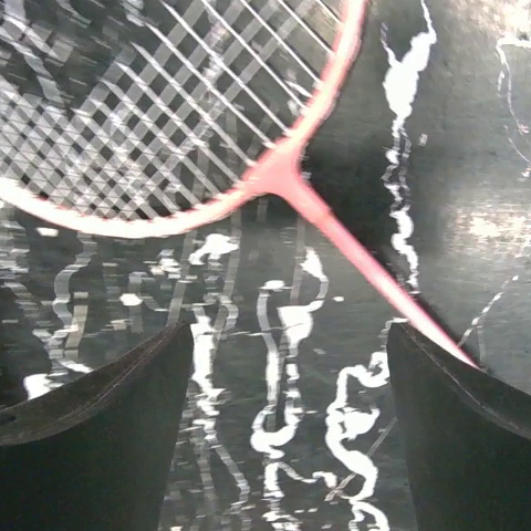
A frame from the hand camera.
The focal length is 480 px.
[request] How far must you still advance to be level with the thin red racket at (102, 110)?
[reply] approx. 0.089 metres
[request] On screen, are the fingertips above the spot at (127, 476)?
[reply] yes
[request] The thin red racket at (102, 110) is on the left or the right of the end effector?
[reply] left
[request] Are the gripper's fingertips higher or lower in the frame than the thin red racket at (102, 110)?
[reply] lower
